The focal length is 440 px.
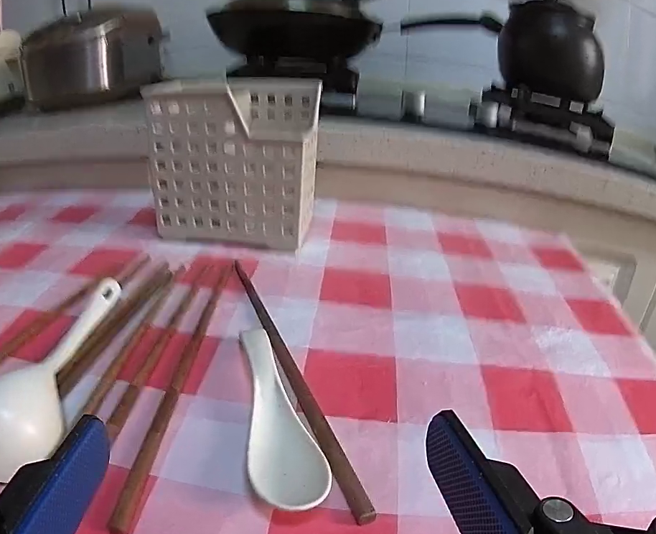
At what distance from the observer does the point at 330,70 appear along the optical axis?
0.673 metres

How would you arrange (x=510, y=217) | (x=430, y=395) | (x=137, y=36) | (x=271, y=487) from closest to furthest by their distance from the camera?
(x=271, y=487)
(x=430, y=395)
(x=510, y=217)
(x=137, y=36)

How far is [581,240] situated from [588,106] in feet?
1.063

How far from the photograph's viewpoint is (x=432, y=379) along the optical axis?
263 millimetres

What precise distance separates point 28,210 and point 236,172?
13.38 inches

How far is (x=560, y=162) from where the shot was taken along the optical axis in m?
0.474

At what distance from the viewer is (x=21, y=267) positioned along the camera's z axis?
351 mm

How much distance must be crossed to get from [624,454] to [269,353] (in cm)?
22.8

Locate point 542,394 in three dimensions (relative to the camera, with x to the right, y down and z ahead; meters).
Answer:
(0.141, 0.078, 0.255)

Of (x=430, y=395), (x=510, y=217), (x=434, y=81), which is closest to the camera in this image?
(x=430, y=395)

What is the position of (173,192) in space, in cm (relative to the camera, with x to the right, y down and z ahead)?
(-14.1, -7.1, 38.7)

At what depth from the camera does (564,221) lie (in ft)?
1.697

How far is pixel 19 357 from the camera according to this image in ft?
0.789

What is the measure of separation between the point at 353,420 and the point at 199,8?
3.512 ft

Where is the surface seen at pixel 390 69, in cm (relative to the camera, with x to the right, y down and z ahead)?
(16.2, -47.7, 99.3)

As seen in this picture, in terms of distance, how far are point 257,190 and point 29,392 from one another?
0.830 feet

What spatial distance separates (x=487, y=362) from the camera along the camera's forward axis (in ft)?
0.923

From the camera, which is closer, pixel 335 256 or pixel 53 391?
pixel 53 391

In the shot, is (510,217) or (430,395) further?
(510,217)

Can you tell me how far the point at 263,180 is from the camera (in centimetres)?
37.2

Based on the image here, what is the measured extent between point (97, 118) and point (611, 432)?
0.702 m

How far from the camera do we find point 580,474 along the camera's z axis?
0.646ft

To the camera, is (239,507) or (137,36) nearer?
(239,507)
